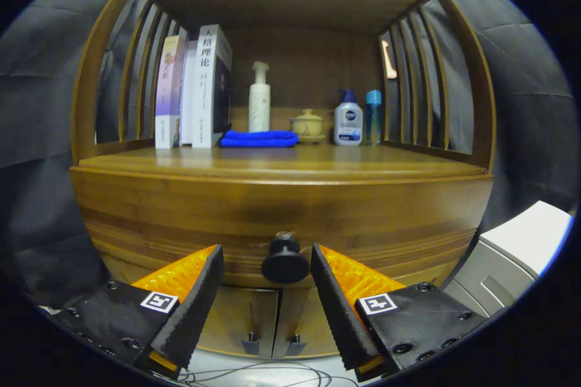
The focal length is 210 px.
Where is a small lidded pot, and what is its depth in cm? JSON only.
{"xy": [308, 125], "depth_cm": 41.1}
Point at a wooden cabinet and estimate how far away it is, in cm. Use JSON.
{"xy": [282, 207], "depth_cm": 17.0}
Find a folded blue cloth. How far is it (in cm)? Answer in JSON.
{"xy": [259, 138], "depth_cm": 35.1}
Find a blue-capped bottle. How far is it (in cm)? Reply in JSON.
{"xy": [373, 115], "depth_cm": 41.6}
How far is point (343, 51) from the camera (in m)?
0.470
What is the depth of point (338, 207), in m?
0.169
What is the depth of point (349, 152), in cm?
30.3
